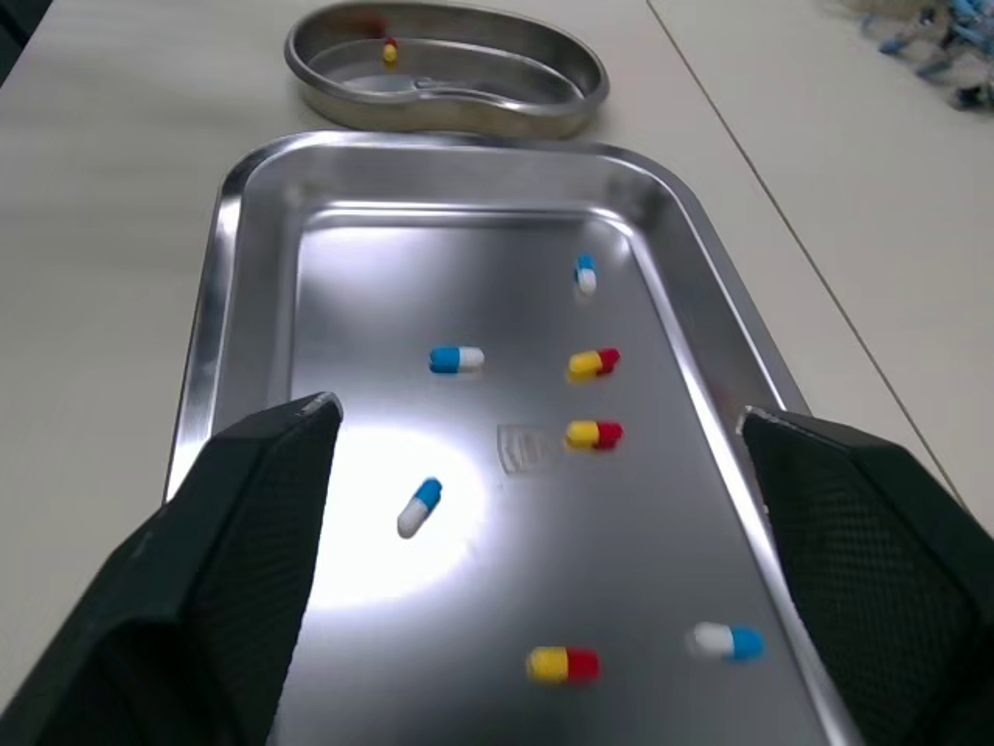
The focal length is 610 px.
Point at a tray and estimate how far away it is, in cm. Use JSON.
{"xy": [474, 70], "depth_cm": 35.9}
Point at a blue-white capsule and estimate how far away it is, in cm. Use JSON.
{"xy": [426, 498], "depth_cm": 19.3}
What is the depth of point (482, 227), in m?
0.279
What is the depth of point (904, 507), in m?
0.065
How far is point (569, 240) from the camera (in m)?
0.284
